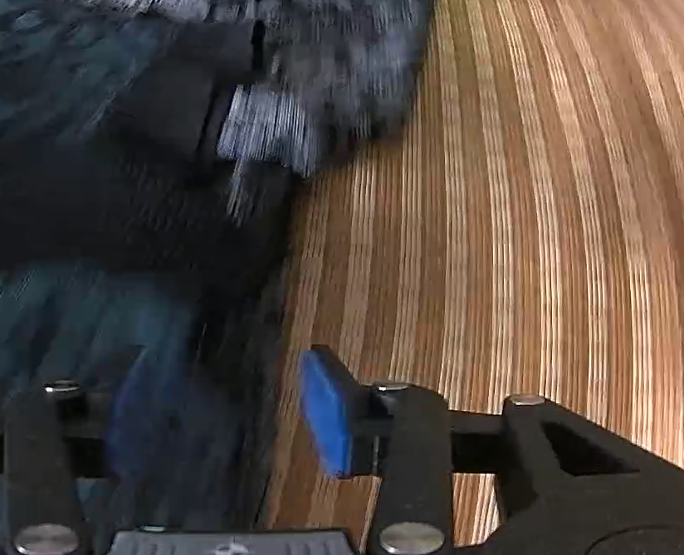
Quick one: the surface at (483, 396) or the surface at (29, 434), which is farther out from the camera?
the surface at (483, 396)

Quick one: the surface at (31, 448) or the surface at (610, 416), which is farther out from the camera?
the surface at (610, 416)

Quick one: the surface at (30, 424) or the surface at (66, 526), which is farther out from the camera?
the surface at (30, 424)

